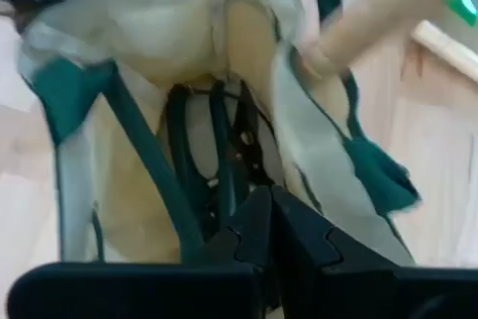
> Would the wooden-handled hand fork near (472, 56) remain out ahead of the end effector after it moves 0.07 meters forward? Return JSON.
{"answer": true}
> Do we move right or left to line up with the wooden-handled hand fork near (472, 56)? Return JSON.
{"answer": "right"}
